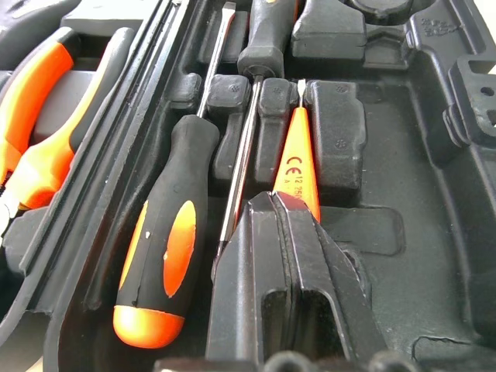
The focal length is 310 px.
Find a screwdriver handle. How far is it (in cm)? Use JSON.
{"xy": [273, 17], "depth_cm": 14.7}
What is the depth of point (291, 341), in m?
0.062
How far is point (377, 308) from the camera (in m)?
0.098
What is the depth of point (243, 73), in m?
0.135
